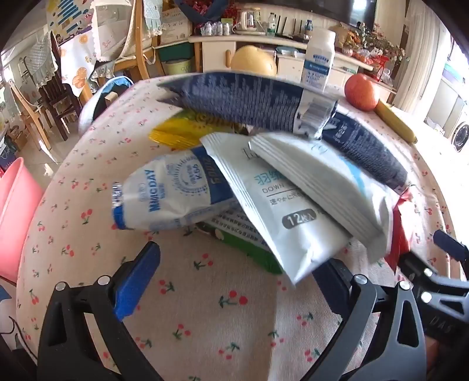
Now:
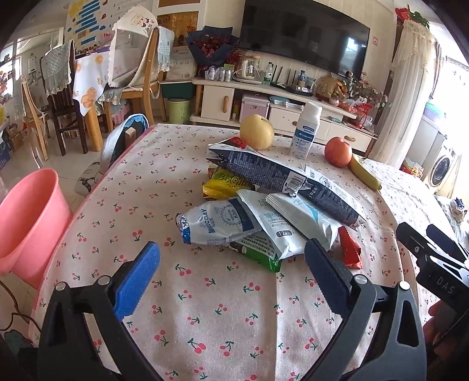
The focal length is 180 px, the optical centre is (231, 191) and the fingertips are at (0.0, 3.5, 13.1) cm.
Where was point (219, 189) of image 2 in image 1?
[180, 133]
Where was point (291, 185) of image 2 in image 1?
[310, 117]
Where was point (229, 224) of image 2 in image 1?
[187, 192]
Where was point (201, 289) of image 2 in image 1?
[153, 298]
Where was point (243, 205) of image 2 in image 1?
[212, 157]
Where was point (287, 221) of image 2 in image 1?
[301, 191]
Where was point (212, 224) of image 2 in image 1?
[161, 195]
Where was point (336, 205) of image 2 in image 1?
[378, 155]
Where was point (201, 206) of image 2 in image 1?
[147, 165]
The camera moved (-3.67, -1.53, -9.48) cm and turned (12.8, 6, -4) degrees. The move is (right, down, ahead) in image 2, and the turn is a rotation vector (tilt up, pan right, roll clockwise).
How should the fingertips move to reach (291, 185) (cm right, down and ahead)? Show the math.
Match in image 1: (310, 117)
Lens distortion: too large to triangulate
Depth by eye ≈ 20.6 cm
Right of the camera ≈ 7.1 cm
Down from the camera ≈ -0.7 cm
From the fingertips = (right, down, depth) − fingertips = (7.1, -0.7, 20.6) − (0.0, 3.5, 13.1) = (7.1, -4.2, 7.5) cm
If I closed now, would that point be between the fingertips? no
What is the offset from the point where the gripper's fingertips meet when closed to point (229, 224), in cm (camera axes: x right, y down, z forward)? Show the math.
Match in image 1: (187, 192)
Lens distortion: small
Without the rotation = (187, 192) rotated by (-12.8, -6, 4) degrees = (164, 230)
Disparity in x = 164 − 229 = -65 px
Pixels from centre = 164 − 231 = -67 px
Depth = (focal length × move right − pixels from centre × move ahead) / disparity = (180 × (-3.67) − (-67) × (-9.48)) / (-65) = (-660.6 − 635.16) / (-65) = -1295.76 / (-65) = 19.9 cm
Right of the camera = (x − centre x) × depth / focal length = (229 − 231) × 19.9 / 180 = -0.2 cm
Down from the camera = (y − centre y) × depth / focal length = (224 − 191) × 19.9 / 180 = 3.6 cm
From the fingertips = (right, down, depth) − fingertips = (-0.2, 3.6, 19.9) − (0.0, 3.5, 13.1) = (-0.2, 0.1, 6.8) cm
If I closed now, would that point be between the fingertips? no
